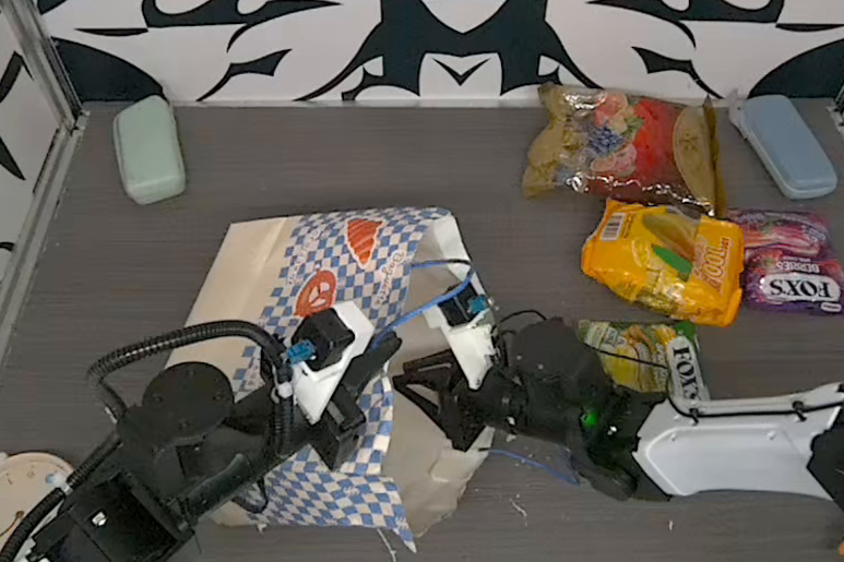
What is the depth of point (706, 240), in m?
1.023
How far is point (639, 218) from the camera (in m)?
1.033
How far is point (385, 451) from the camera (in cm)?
65.1
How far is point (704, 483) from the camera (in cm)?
61.9
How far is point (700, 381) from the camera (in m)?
0.931
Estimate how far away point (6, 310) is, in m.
1.078
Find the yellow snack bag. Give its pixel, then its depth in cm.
(689, 263), 98.9 cm
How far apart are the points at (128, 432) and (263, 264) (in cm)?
35.3
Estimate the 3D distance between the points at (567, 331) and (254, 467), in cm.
27.1
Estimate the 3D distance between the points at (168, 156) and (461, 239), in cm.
49.5
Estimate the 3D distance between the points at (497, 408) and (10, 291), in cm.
71.0
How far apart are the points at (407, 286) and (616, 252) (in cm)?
38.6
